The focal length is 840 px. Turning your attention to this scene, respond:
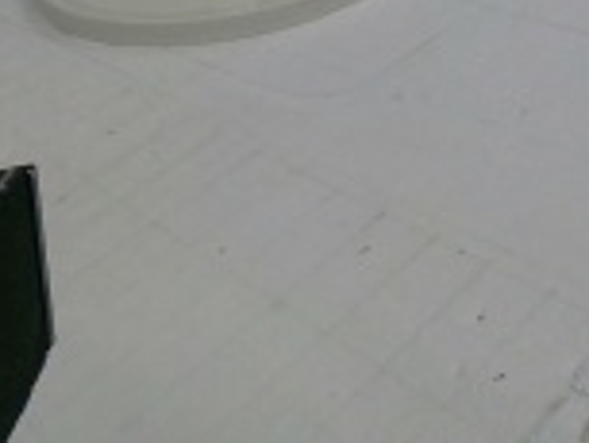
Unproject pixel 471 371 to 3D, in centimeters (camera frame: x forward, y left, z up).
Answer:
(21.3, -4.4, -3.7)

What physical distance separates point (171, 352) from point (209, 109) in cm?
12.2

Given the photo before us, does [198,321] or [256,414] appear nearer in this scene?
[256,414]

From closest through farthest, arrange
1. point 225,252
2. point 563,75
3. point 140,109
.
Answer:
point 225,252 → point 563,75 → point 140,109

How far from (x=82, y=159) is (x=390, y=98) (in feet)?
0.383

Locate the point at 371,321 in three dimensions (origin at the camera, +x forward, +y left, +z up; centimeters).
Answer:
(23.0, -2.1, -2.7)

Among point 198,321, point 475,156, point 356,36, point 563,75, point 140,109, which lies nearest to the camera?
point 198,321

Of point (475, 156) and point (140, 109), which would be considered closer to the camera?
point (475, 156)

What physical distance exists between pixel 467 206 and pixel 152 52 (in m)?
0.172

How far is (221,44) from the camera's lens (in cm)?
36.4

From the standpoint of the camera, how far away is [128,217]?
27.9 cm

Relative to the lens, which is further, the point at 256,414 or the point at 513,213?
the point at 513,213

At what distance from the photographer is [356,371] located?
8.56 inches

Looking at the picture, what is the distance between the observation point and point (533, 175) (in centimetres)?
26.8

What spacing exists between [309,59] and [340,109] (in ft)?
0.137

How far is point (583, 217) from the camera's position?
25.0cm

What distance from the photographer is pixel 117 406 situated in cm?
21.9

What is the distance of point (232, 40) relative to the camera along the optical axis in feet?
1.197

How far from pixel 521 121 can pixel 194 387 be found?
0.149 meters

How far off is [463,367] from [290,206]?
84mm

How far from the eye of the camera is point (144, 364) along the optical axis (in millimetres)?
229

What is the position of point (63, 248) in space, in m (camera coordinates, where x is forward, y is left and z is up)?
(0.271, 0.075, -0.009)

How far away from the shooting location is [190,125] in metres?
0.317
